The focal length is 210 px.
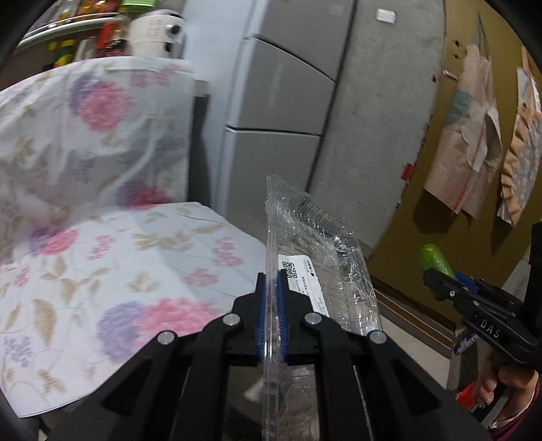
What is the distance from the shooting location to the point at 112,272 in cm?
23.9

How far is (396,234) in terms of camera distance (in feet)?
2.58

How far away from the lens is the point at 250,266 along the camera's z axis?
0.30 m

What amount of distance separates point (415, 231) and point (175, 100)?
94.6 cm

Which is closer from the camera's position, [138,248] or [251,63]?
[138,248]

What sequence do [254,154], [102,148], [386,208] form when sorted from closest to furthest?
[102,148] → [254,154] → [386,208]

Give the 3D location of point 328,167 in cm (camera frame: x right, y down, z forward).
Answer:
(28.8, -30.4, 97.4)

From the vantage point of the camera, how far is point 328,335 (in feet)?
0.22

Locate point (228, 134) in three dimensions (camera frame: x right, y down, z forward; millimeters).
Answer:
(-116, -258, 524)

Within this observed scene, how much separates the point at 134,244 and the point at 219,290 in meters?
0.18

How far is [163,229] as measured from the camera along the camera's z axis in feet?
1.15

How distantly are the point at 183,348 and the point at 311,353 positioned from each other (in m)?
0.05

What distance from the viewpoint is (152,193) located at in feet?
1.42

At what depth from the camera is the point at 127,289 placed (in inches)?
8.80

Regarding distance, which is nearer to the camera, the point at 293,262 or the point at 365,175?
the point at 293,262

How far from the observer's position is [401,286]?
0.84 meters

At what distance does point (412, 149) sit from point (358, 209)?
39.7 cm
